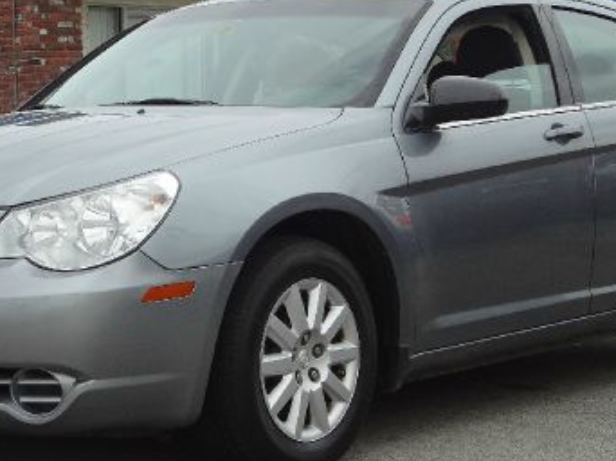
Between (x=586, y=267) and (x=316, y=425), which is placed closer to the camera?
(x=316, y=425)

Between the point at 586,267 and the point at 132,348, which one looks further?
the point at 586,267

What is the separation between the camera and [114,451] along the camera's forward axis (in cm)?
573

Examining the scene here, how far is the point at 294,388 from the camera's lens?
5.30m

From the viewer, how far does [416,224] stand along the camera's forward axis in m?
5.72

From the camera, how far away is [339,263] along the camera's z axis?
5429mm

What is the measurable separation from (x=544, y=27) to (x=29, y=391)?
2889 mm

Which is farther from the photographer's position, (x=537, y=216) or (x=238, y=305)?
(x=537, y=216)

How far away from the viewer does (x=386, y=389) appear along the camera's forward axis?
229 inches

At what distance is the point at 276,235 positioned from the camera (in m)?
5.31

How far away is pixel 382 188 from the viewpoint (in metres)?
5.60

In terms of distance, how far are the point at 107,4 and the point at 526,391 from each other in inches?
520

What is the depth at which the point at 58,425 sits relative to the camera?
16.0 ft

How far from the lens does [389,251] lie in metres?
5.60

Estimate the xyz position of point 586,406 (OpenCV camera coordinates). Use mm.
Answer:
(1084, 683, 6623)

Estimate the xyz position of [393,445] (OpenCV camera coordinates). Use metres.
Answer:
(0.30, 0.74, 5.87)

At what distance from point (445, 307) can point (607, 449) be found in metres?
0.73

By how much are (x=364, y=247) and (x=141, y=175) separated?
38.1 inches

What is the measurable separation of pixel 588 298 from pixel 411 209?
1.18m

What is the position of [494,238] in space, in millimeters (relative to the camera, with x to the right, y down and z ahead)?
(667, 28, 6042)

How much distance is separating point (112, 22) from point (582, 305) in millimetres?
13626
